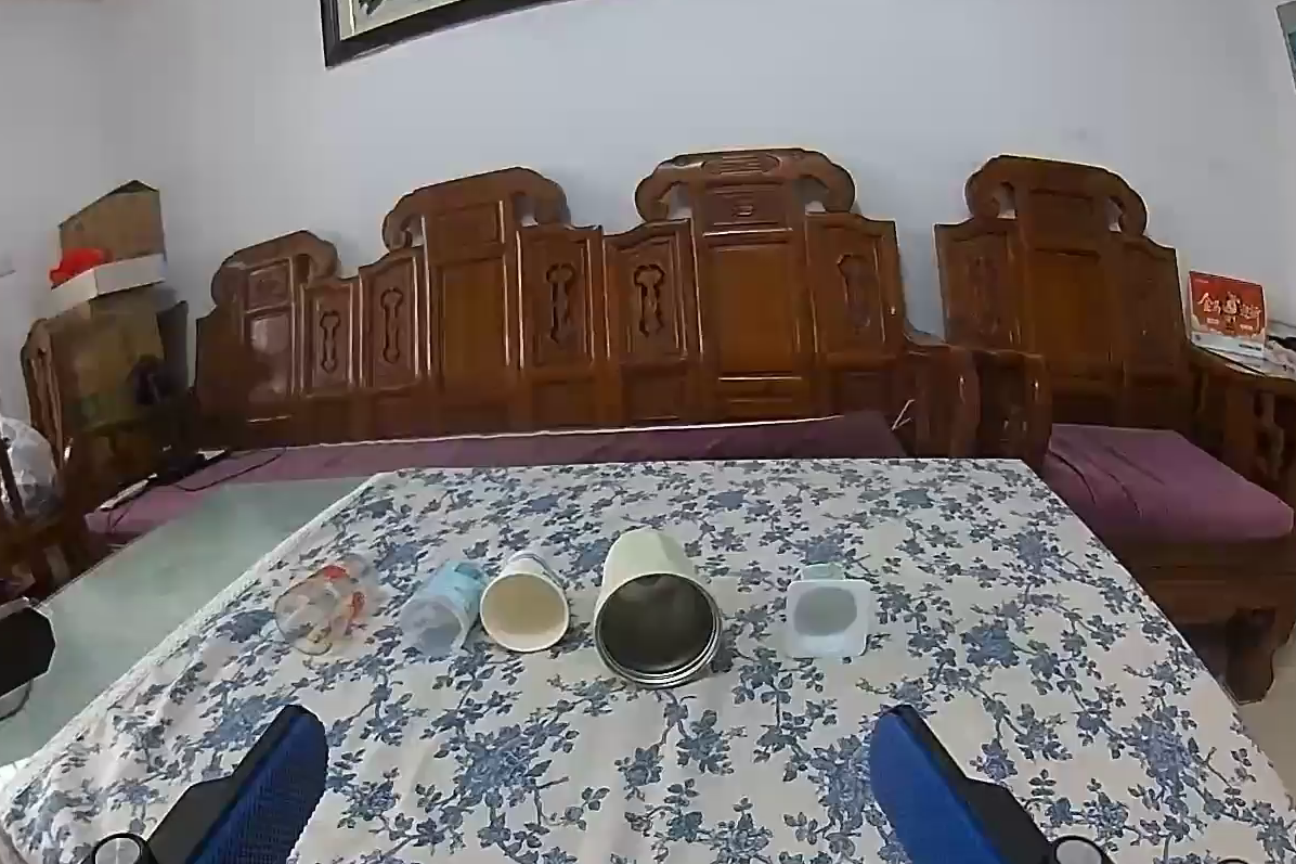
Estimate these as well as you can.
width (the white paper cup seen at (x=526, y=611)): 73mm
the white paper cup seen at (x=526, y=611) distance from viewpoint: 540mm
